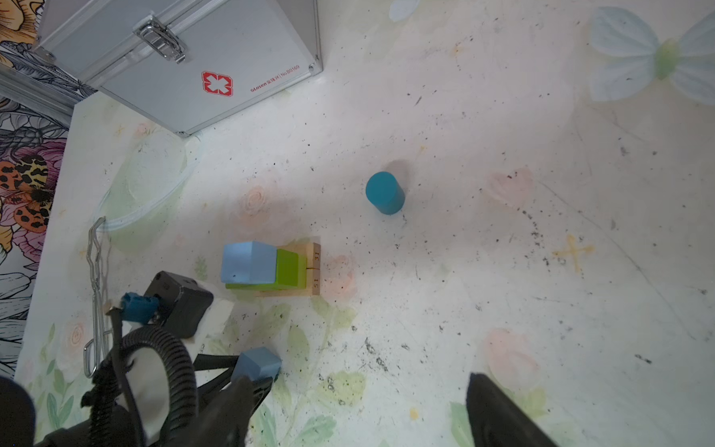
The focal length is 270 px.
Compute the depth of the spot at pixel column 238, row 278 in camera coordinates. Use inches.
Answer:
approximately 8.1 in
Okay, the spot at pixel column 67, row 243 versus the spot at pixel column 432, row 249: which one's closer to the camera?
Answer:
the spot at pixel column 432, row 249
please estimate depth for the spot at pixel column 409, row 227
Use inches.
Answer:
approximately 10.1 in
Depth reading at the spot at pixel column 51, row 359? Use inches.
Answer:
approximately 17.4 in
